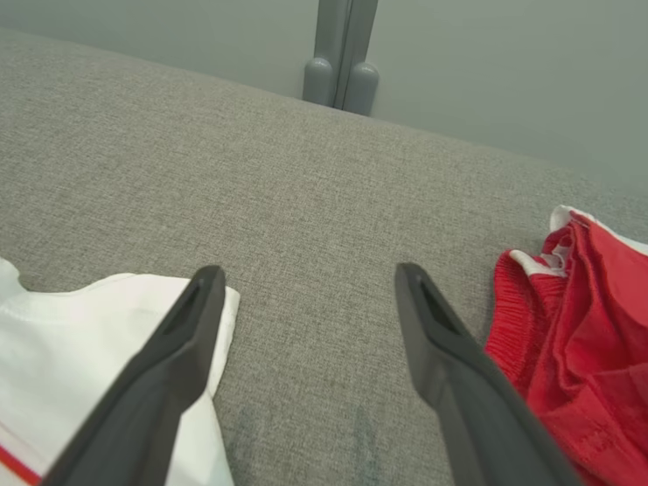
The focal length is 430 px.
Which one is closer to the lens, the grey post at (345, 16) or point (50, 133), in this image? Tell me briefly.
Out of the grey post at (345, 16) and point (50, 133), closest to the camera is point (50, 133).

